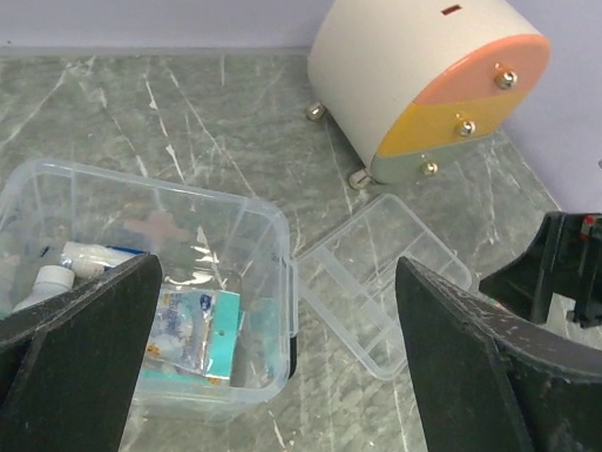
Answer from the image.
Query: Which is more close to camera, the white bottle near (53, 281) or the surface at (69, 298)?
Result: The surface at (69, 298).
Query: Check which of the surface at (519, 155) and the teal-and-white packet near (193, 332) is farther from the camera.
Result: The surface at (519, 155).
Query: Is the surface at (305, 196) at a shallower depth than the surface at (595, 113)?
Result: Yes.
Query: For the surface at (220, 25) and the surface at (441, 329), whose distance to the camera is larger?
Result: The surface at (220, 25).
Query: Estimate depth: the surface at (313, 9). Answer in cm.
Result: 68.9 cm.
